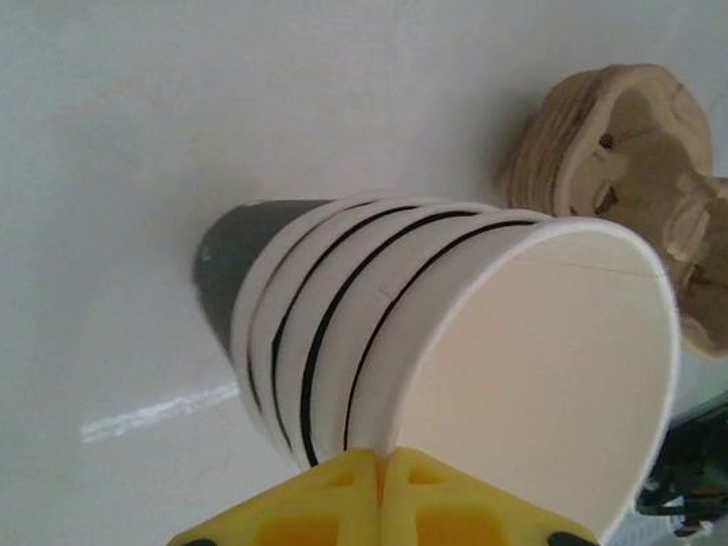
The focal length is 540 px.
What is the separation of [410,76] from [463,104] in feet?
0.126

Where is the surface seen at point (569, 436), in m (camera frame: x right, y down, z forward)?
(0.057, 0.045, 0.147)

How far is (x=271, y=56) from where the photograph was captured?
264 mm

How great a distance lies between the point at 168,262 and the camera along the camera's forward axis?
0.864ft

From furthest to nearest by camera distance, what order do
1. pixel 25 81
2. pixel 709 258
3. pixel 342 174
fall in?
1. pixel 709 258
2. pixel 342 174
3. pixel 25 81

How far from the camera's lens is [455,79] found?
1.013 ft

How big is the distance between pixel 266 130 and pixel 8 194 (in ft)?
0.383

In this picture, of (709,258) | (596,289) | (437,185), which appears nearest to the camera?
(596,289)

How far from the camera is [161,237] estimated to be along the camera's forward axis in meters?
0.260

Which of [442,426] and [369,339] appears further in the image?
[442,426]

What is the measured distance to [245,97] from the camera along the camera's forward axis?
0.862 feet

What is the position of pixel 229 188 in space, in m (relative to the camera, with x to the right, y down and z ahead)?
(-0.067, -0.042, 0.268)

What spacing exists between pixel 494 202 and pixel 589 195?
57mm

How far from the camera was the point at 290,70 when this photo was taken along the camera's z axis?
26.9 cm

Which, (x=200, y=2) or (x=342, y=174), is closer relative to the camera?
(x=200, y=2)

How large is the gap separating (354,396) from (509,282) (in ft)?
0.221

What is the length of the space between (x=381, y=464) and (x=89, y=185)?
213 millimetres

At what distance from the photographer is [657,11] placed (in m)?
0.363

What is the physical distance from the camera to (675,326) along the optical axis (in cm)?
12.5

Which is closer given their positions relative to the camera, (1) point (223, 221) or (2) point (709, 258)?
(1) point (223, 221)

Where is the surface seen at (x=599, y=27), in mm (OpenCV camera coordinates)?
(153, -159, 345)

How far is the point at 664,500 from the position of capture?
47.8cm
